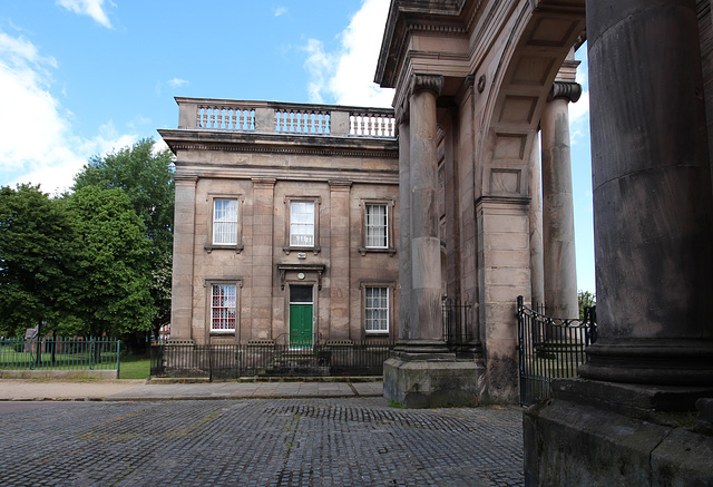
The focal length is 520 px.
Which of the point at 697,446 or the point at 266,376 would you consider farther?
the point at 266,376

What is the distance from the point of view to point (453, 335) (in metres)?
12.6

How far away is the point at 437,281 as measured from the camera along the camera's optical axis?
11.5 metres

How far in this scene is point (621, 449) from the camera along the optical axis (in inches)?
120

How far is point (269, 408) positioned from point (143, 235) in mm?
21414

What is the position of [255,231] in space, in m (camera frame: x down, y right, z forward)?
(-0.54, -4.40, 22.59)

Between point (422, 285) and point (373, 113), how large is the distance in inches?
553

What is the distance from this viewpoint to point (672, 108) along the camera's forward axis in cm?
346

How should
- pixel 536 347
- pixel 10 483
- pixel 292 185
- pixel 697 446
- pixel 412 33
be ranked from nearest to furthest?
pixel 697 446
pixel 10 483
pixel 536 347
pixel 412 33
pixel 292 185

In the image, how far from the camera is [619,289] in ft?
11.7

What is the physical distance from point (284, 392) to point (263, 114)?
13.1m

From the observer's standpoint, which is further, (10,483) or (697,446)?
(10,483)

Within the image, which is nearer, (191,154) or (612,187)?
(612,187)

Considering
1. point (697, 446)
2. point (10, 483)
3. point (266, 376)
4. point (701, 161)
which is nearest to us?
point (697, 446)

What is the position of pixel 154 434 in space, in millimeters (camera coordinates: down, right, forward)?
(3089, -3279, 8391)

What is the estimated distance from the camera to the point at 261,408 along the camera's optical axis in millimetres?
11414

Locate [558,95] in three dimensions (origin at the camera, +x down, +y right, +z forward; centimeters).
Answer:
(-398, 543, 1389)

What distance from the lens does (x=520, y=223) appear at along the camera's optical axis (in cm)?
1141

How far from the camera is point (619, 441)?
122 inches

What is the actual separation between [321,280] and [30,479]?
17.1 m

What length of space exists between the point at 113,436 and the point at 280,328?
1391 centimetres

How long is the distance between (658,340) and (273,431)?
6.48m

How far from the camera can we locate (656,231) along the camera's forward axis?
3396 millimetres
